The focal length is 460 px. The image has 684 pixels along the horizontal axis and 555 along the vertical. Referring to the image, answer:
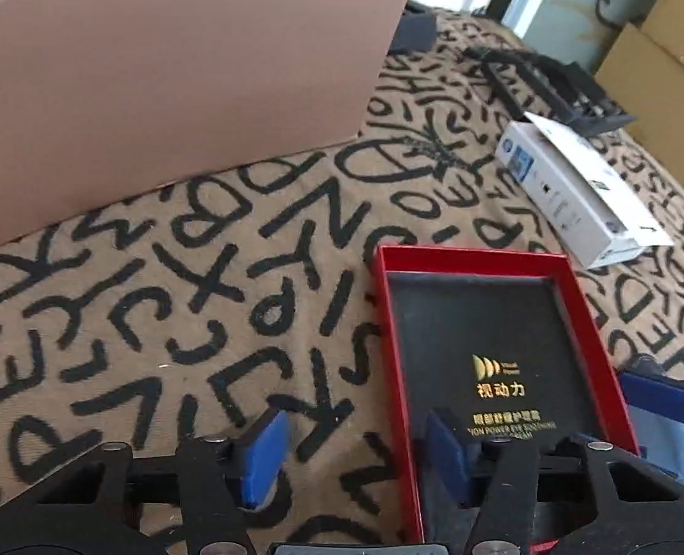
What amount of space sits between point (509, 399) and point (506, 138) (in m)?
0.209

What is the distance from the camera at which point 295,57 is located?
0.643ft

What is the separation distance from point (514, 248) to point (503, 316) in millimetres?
66

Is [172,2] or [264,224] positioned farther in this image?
[264,224]

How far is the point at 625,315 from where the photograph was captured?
24.4 centimetres

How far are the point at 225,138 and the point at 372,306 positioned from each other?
0.108m

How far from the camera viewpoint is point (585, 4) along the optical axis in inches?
29.91

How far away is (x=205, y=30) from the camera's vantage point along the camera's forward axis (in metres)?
0.158

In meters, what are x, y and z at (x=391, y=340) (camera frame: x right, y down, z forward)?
(0.019, 0.024, 0.179)

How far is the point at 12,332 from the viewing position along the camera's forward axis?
0.153m

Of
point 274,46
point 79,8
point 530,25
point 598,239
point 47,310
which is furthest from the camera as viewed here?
point 530,25

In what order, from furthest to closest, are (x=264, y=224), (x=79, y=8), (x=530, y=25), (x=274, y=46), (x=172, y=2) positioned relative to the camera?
(x=530, y=25), (x=264, y=224), (x=274, y=46), (x=172, y=2), (x=79, y=8)

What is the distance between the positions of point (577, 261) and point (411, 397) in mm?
169

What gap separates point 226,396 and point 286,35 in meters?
0.151

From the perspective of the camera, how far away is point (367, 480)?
15.3 cm

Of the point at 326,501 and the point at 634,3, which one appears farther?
the point at 634,3

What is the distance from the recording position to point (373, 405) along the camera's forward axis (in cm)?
17.3

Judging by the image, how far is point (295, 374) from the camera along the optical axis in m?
0.174

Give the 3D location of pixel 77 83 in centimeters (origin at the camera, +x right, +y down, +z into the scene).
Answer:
(-10.0, -7.4, 14.3)

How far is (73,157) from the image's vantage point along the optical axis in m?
0.169

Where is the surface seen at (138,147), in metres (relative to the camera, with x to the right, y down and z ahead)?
(-0.091, -0.059, 0.189)

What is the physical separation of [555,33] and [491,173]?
735 millimetres

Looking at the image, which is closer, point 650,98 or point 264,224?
point 264,224
